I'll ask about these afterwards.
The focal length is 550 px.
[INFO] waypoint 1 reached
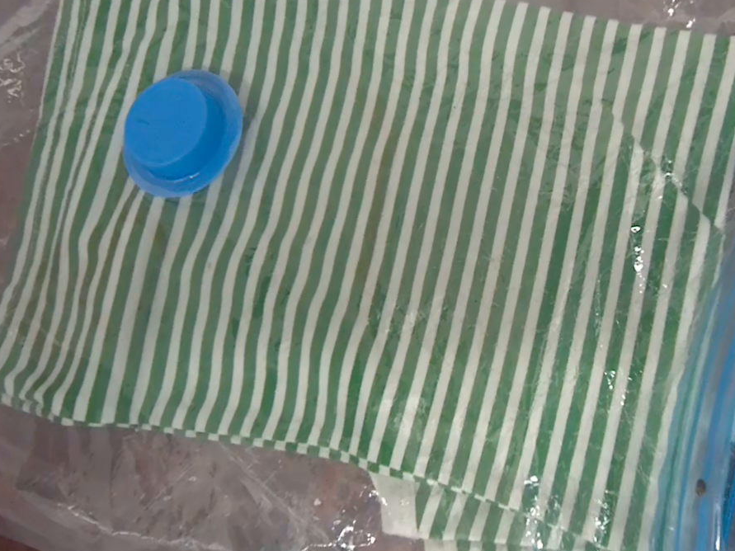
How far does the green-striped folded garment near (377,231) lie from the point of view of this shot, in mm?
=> 235 millimetres
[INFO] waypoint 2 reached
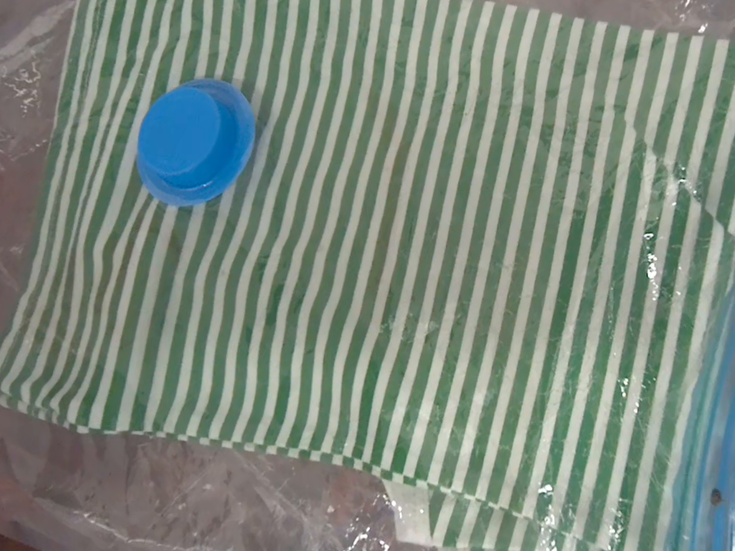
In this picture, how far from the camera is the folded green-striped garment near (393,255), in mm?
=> 233 millimetres
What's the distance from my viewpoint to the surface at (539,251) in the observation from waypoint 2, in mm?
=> 210 millimetres
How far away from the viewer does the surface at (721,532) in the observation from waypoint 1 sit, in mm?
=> 174 millimetres
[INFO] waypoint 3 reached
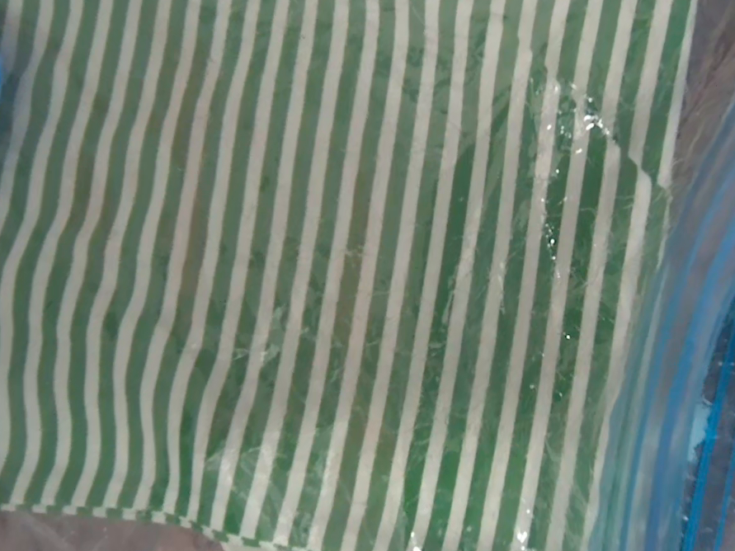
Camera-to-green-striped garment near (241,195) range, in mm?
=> 185 millimetres
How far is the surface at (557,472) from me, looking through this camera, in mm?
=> 150 millimetres
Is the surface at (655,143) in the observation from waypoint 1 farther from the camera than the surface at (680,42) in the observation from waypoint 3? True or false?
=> true
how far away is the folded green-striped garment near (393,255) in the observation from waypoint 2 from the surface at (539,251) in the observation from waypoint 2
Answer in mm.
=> 60 millimetres
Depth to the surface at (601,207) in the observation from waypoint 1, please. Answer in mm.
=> 203 millimetres
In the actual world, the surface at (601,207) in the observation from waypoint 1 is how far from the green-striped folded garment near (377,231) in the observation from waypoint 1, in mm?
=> 92 millimetres
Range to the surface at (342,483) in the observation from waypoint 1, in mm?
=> 227 millimetres
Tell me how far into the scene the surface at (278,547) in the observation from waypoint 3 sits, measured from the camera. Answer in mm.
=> 170 millimetres
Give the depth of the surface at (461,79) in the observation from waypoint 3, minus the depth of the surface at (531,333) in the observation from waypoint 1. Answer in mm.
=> -38 millimetres
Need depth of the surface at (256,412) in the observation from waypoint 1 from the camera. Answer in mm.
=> 240 millimetres
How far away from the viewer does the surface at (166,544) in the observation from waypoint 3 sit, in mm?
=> 187 millimetres
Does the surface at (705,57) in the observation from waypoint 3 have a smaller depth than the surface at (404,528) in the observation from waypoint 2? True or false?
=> true
